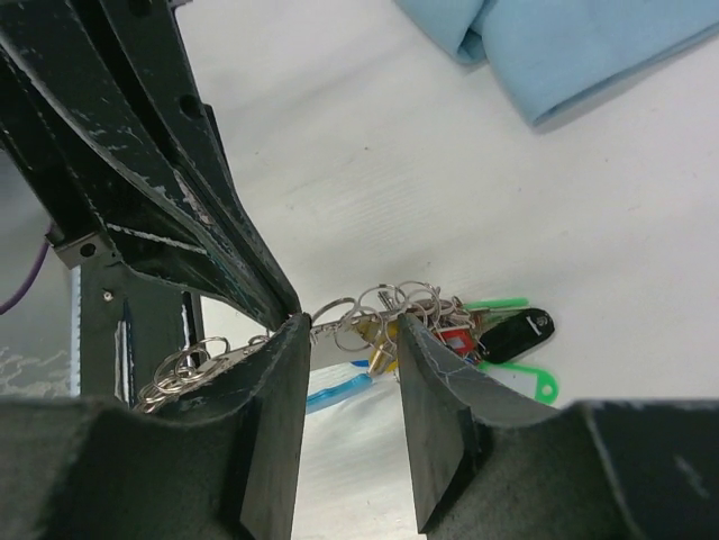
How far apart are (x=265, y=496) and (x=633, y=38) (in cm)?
34.7

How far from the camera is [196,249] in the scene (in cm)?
15.3

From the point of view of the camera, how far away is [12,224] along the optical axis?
492 millimetres

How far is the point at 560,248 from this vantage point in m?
0.28

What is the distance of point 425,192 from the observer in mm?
328

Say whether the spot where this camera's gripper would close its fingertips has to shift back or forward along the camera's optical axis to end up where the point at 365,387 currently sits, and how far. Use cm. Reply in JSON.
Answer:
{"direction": "forward", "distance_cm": 14.3}

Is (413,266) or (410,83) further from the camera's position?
(410,83)

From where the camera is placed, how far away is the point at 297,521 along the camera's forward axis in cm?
28.3

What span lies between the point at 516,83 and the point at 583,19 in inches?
2.24

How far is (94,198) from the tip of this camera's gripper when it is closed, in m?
0.10

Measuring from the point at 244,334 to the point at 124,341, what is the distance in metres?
0.12

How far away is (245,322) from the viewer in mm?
347

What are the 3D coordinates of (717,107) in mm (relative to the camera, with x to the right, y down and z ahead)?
(227, -104, 275)

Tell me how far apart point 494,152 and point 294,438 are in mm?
273

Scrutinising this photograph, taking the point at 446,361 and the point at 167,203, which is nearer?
the point at 446,361

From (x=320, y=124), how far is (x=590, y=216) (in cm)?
23.0

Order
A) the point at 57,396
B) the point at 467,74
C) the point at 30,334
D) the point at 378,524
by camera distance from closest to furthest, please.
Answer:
the point at 378,524
the point at 467,74
the point at 57,396
the point at 30,334

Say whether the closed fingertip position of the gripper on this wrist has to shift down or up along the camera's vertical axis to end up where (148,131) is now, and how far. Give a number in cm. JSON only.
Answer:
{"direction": "up", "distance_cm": 6.3}

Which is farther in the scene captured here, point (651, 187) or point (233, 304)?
point (651, 187)

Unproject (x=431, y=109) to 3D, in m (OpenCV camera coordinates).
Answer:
(0.058, -0.129, 0.349)

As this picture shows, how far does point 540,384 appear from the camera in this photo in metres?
0.26

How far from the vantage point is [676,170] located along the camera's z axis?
0.892 feet

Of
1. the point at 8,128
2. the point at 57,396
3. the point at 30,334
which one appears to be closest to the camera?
the point at 8,128

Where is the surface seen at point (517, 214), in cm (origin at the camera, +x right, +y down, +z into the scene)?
(10.8, -3.9, 29.8)

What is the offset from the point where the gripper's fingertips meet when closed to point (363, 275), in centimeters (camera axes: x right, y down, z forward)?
(0.5, -1.4, 17.4)

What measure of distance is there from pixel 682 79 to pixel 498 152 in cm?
12.4

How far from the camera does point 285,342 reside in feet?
0.37
